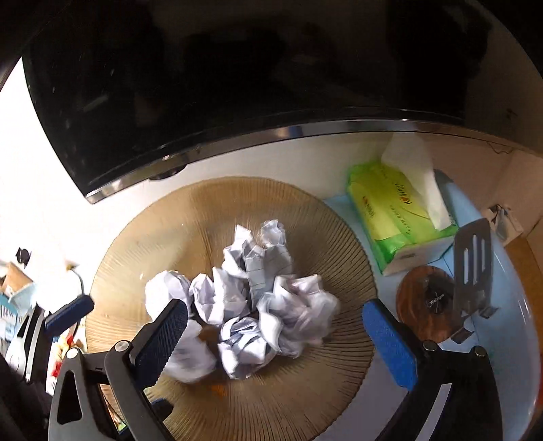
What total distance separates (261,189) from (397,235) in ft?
0.490

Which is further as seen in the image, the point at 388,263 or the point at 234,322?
the point at 388,263

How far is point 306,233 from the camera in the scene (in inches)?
7.81

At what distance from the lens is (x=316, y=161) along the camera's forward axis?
23.2cm

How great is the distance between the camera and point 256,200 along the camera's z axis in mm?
218

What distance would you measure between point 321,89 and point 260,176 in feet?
0.550

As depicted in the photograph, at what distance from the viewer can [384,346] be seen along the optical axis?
7.6 centimetres

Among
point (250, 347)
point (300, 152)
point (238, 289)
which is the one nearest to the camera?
point (250, 347)

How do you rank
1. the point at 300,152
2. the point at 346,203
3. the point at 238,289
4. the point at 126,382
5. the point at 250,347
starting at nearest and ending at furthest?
the point at 126,382 < the point at 250,347 < the point at 238,289 < the point at 300,152 < the point at 346,203

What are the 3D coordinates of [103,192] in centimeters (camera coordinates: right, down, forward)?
(-10.1, -2.8, 9.1)

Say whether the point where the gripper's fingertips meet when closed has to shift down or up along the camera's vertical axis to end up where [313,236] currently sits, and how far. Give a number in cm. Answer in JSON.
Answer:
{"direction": "up", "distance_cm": 4.0}

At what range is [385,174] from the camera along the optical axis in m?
0.224

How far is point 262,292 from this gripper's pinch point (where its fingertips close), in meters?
0.047

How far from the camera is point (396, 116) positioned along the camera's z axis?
0.083 m

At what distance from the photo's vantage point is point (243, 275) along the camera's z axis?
182 millimetres

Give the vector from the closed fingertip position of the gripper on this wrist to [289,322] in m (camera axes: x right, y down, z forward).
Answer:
(0.011, 0.026, 0.020)

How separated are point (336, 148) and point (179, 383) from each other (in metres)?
0.304

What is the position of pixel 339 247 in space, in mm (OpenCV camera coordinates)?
(59, 6, 183)

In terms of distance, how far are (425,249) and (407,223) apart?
0.039 meters

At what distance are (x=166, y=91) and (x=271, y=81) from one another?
1.76 inches

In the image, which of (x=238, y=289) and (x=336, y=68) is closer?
(x=336, y=68)

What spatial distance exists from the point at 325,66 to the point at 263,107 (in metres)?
0.034

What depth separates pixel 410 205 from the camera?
19.4cm

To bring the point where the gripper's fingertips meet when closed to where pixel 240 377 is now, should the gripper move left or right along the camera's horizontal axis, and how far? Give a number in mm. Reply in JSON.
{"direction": "left", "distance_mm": 28}

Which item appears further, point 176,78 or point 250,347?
point 250,347

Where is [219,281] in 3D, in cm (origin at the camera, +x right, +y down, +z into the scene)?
(-4.9, 3.7, 18.1)

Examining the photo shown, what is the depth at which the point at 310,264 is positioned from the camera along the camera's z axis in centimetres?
19.1
